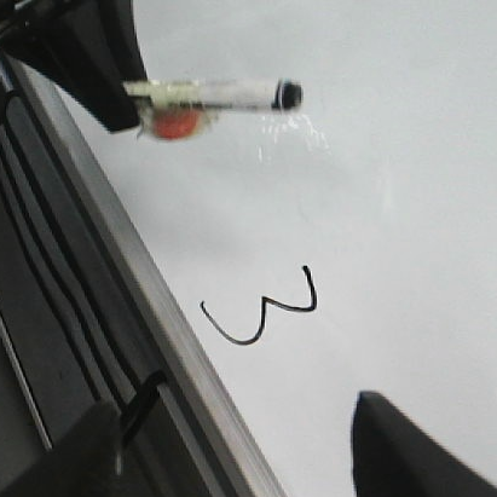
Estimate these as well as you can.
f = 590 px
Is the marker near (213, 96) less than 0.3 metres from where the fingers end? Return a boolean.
True
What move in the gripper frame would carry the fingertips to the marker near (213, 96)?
Left 0.011 metres / up 0.052 metres / forward 0.199 metres
